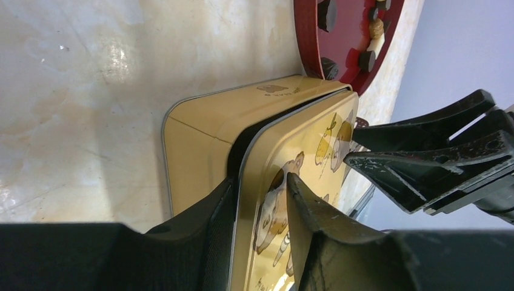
TCP to the red plate at x=339, y=45 along tool axis:
234 millimetres
hand lateral shift for the red plate at x=339, y=45:
right: 100 millimetres
